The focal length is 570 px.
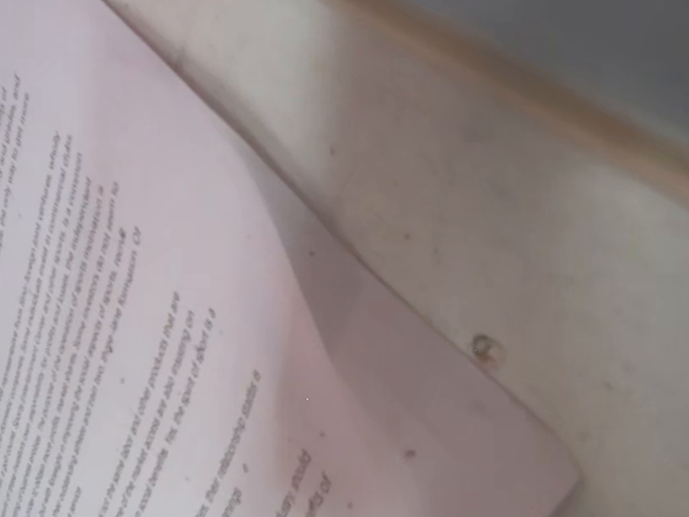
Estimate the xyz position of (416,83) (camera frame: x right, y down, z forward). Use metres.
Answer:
(0.012, -0.026, 0.097)

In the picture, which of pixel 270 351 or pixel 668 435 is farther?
pixel 270 351

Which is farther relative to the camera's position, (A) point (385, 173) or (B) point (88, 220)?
(B) point (88, 220)

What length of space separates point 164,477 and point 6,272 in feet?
0.30

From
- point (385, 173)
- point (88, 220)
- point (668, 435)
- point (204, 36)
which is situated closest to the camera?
point (668, 435)

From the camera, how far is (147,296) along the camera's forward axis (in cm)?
14.4

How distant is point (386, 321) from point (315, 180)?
1.14 inches

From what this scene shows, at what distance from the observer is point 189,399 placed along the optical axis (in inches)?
5.38

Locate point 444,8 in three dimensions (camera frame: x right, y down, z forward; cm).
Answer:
(1.5, -3.5, 9.3)

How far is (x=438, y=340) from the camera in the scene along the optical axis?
96 mm

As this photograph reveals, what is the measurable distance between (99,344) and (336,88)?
0.325 ft

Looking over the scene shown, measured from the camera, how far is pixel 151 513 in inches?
5.90

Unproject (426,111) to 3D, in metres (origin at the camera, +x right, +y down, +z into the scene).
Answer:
(0.013, -0.022, 0.096)

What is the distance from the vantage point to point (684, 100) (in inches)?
2.85

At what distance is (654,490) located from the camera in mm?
76

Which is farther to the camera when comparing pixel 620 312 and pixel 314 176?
pixel 314 176

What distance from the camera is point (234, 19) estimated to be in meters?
0.12

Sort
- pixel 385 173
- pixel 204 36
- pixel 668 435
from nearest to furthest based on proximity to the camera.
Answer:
pixel 668 435, pixel 385 173, pixel 204 36

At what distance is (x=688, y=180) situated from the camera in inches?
2.87

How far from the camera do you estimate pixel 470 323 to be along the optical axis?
92 millimetres

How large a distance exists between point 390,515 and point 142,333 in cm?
7.9

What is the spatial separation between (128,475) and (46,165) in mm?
86

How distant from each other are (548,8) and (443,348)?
49 mm
